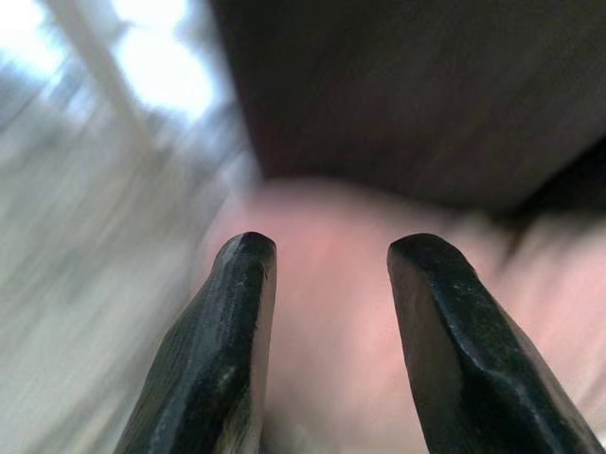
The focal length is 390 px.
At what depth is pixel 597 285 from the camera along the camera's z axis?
8.72 inches

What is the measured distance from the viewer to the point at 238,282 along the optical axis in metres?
0.070

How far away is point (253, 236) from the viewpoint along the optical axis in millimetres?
90

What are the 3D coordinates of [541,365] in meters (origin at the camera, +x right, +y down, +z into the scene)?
(0.036, 0.022, 0.058)

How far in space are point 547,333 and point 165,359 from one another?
222 mm

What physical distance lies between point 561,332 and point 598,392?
42mm

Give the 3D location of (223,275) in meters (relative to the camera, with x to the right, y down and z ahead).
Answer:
(-0.015, 0.010, 0.072)

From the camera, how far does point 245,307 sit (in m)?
0.064

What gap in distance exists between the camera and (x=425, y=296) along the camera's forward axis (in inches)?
2.86

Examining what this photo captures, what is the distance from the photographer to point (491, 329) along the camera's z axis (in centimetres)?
6.1

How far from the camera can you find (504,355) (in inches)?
2.25

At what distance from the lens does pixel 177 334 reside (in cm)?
6.3

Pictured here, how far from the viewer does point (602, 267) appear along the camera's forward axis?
0.227m

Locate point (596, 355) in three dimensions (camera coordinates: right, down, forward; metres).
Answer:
(0.163, 0.073, 0.210)
